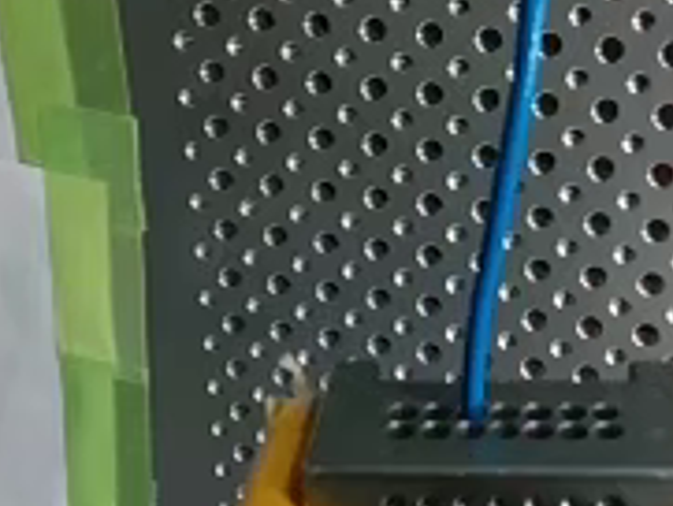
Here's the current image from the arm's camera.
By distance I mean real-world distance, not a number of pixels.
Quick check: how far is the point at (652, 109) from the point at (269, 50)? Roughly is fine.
Around 13 centimetres.
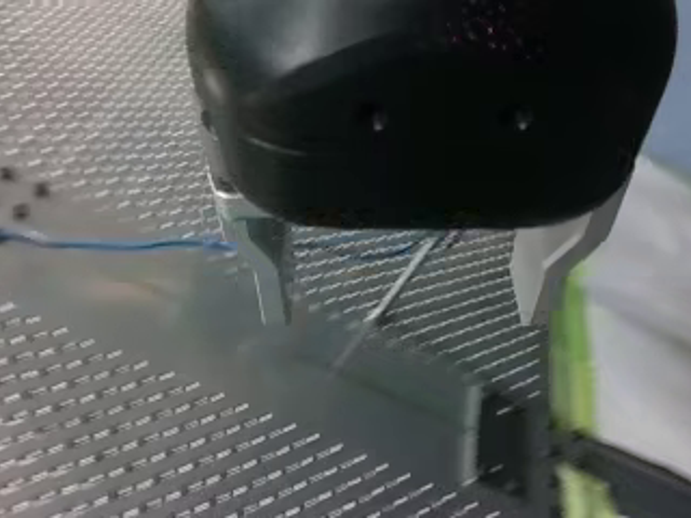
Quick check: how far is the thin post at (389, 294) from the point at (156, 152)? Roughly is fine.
Around 26 centimetres.
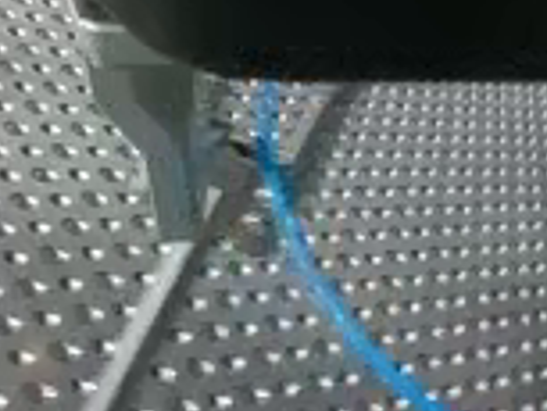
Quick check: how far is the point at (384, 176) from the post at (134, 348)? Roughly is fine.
Around 28 centimetres.
